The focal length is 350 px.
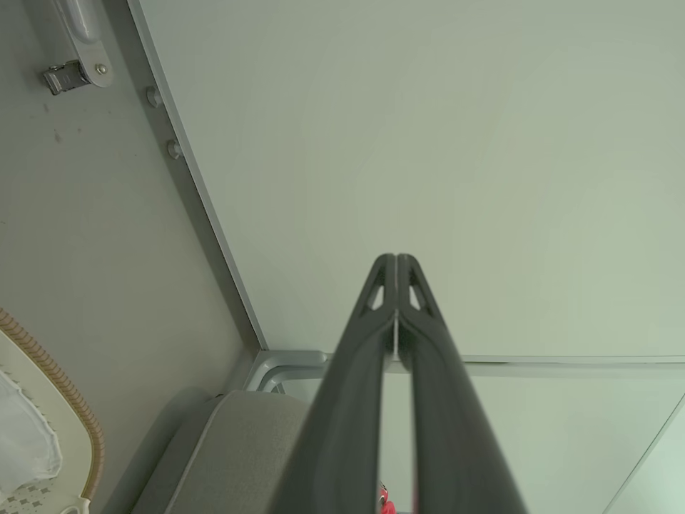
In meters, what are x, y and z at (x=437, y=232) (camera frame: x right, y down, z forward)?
(0.191, -0.049, 0.670)

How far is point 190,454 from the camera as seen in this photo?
658mm

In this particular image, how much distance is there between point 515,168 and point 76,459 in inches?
28.52

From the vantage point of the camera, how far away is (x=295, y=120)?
1.977 ft

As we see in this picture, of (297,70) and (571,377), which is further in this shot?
(571,377)

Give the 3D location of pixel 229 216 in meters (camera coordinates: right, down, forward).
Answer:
(-0.229, -0.084, 0.742)

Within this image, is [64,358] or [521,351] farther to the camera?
[521,351]

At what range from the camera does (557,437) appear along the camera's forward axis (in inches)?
36.44

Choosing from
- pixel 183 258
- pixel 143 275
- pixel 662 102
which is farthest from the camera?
pixel 183 258

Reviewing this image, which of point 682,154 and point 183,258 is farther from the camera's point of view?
point 183,258

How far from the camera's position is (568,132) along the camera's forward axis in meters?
0.506

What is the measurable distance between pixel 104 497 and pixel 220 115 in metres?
0.650

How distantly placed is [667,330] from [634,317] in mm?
96

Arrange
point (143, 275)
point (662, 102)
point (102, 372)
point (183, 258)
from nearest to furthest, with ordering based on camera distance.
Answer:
point (662, 102), point (102, 372), point (143, 275), point (183, 258)

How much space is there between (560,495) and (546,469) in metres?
0.193

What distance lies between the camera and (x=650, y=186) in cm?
51.3

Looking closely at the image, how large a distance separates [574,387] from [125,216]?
1050 mm

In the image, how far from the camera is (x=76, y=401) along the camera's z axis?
15.30 inches

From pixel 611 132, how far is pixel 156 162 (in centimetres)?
80.8

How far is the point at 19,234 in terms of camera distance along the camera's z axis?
0.473 m

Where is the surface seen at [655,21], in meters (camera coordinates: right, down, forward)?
(0.426, -0.324, 0.395)

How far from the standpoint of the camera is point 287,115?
1.971ft

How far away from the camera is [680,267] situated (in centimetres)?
57.5
